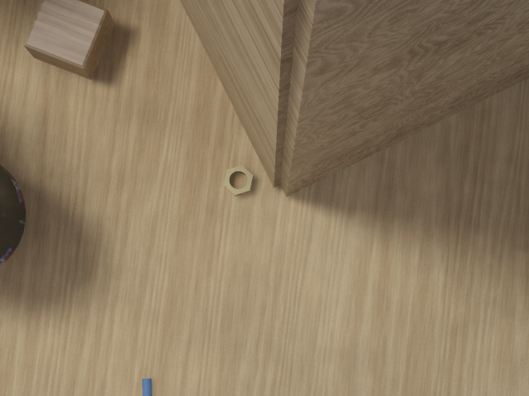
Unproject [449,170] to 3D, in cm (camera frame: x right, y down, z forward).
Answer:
(8.9, -1.3, 64.0)

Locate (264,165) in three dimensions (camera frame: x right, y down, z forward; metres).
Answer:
(0.000, -0.015, 0.627)

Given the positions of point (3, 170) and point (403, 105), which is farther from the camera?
point (3, 170)

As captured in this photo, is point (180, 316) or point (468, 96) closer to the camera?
point (468, 96)

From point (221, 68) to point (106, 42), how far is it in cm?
8.5

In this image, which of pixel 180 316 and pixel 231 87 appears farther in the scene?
pixel 180 316

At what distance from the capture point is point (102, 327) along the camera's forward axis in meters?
0.632

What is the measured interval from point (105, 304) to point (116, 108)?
9.5cm

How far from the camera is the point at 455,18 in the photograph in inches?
14.26

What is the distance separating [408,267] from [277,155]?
5.43 inches

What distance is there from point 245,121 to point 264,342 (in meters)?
0.107

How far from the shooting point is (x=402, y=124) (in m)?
0.569

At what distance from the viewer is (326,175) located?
24.72 inches

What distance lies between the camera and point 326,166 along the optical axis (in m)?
0.588

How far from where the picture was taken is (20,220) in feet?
2.027

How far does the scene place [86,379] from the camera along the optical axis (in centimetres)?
63.0

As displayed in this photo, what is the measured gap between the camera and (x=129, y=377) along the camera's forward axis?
2.066 ft
